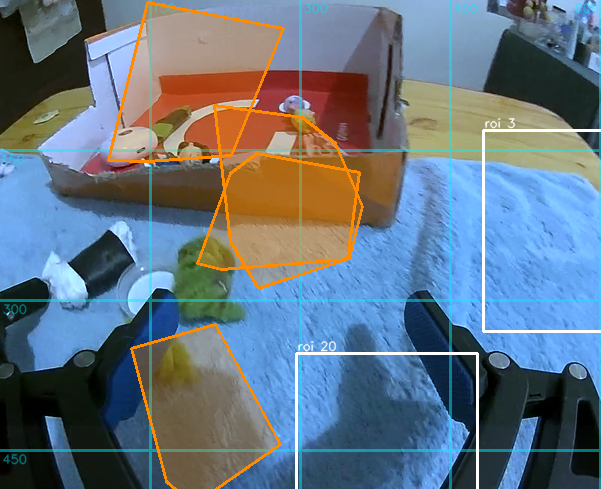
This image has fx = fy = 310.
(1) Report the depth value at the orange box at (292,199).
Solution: The camera's distance to the orange box at (292,199) comes out to 17.6 cm.
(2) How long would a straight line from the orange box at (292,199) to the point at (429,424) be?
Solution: The estimated distance from the point at (429,424) to the orange box at (292,199) is 13.6 cm.
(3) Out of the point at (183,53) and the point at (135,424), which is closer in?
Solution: Checking the point at (183,53) against the point at (135,424), the one with less depth is the point at (135,424).
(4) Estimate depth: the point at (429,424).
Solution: From the lens, the point at (429,424) is about 11.0 cm away.
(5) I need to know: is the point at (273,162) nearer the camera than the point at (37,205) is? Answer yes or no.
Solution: yes
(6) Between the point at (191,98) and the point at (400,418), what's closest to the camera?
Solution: Of the point at (191,98) and the point at (400,418), nearest the camera position is the point at (400,418).
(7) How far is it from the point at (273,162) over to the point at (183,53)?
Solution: As the crow flies, the point at (273,162) to the point at (183,53) is 27.2 cm.
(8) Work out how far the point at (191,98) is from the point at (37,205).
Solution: The straight-line distance between the point at (191,98) and the point at (37,205) is 21.5 cm.
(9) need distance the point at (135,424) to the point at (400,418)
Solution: The Euclidean distance from the point at (135,424) to the point at (400,418) measures 11.5 cm.
